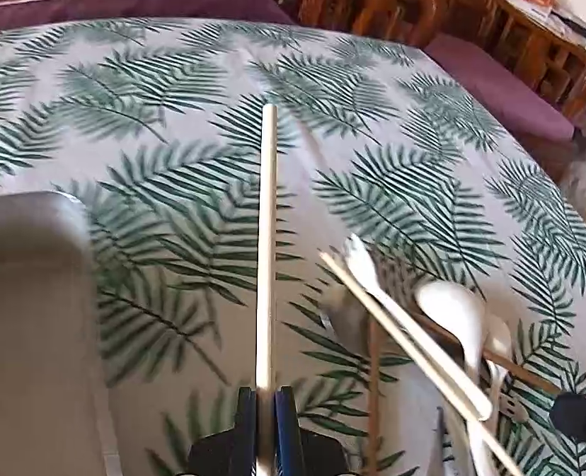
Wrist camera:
- the surface at 44,196 depth: 0.201m.
- the surface at 129,80 z-depth: 0.400m.
- deeper object, the surface at 407,369 vs the surface at 7,311: The surface at 407,369.
- the surface at 58,290 z-depth: 0.220m.
